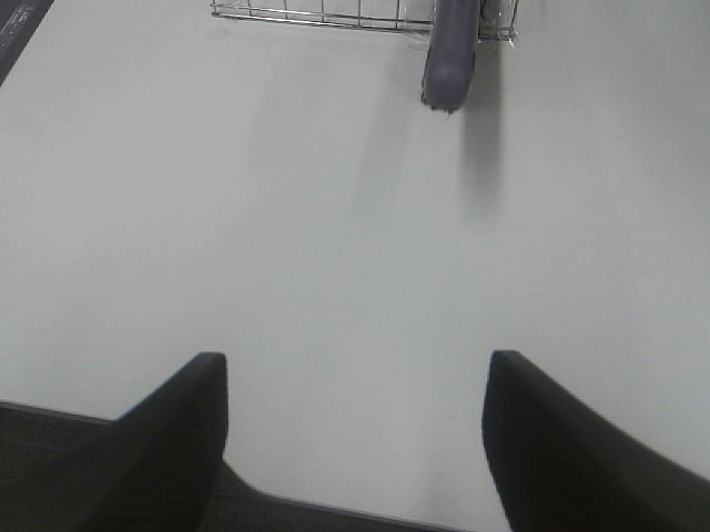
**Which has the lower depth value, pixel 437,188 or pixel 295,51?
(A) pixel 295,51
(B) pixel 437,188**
(B) pixel 437,188

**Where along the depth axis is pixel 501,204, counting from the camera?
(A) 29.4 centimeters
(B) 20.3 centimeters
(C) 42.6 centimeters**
(C) 42.6 centimeters

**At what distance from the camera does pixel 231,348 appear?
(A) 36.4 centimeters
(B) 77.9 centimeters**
(A) 36.4 centimeters

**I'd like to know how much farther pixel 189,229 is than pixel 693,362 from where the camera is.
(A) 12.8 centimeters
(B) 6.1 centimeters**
(B) 6.1 centimeters

